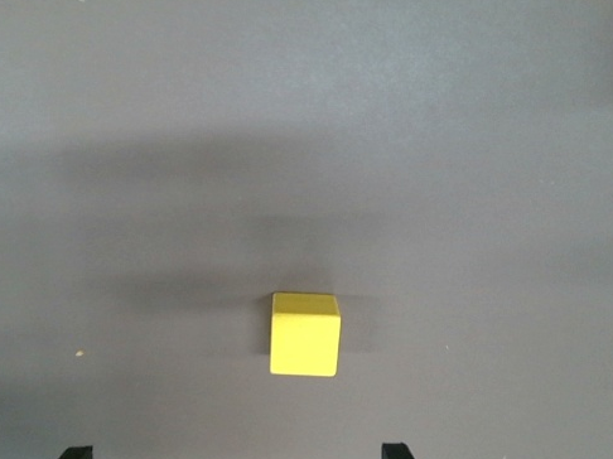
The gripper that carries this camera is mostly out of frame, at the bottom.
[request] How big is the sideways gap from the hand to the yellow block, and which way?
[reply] 3.8 cm to the right.
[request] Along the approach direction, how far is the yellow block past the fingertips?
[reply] Around 19.3 cm.
